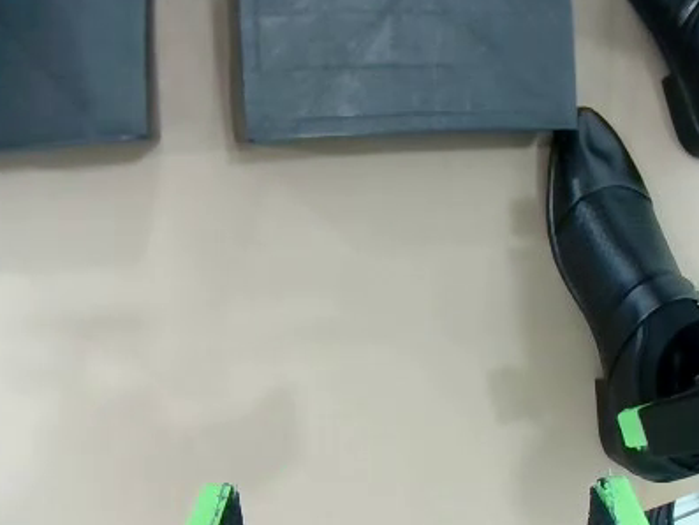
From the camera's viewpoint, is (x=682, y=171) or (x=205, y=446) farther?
(x=682, y=171)

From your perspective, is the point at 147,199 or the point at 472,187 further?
the point at 472,187

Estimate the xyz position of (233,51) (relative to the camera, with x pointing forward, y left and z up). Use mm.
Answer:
(420, 81, 145)

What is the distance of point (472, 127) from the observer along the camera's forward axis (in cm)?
38.5

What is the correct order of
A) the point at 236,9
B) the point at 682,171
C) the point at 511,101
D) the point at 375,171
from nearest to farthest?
the point at 236,9, the point at 511,101, the point at 375,171, the point at 682,171

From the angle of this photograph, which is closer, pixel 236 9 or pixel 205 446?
pixel 236 9

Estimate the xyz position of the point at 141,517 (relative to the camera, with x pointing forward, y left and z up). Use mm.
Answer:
(383, 140, -165)

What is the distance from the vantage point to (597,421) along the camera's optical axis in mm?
441

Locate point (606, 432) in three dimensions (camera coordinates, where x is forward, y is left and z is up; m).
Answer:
(0.425, -0.187, -0.122)

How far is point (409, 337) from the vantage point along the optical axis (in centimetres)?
42.6

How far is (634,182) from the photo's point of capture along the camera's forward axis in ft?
1.410

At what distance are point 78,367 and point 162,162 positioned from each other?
144 mm

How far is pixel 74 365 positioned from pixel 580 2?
47.0cm

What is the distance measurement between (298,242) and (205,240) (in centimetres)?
6.1

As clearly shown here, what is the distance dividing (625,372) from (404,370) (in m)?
0.148

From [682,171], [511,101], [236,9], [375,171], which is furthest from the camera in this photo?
[682,171]

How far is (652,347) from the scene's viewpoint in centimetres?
36.6

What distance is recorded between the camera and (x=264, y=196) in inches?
16.41

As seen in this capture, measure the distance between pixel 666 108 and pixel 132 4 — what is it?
1.367ft

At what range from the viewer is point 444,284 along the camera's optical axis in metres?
0.433

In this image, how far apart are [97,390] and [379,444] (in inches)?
7.53

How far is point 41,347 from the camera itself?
0.383 meters

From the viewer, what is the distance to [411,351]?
42.5 cm
